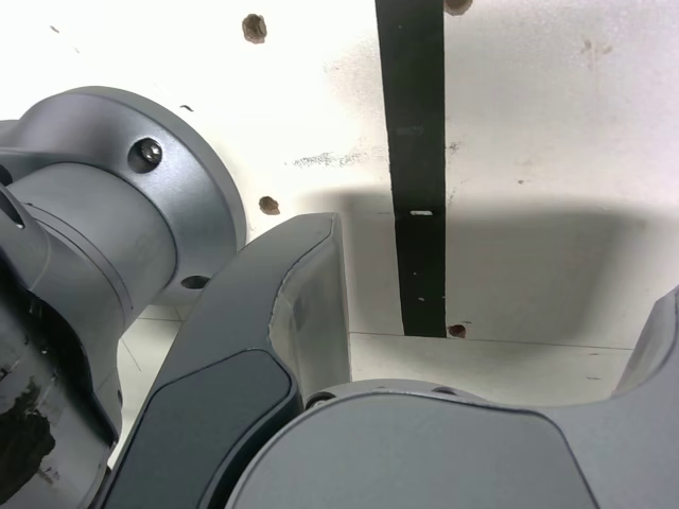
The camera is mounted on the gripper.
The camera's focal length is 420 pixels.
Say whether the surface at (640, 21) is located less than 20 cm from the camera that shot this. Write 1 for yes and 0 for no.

1

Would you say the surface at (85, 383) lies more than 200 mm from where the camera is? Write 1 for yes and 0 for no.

0

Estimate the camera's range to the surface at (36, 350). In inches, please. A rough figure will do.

Roughly 5 in.

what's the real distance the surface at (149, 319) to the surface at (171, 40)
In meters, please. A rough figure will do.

Best guess: 0.16 m.

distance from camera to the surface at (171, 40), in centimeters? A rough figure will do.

Looks like 14 cm.

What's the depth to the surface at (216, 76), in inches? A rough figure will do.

6 in from the camera.

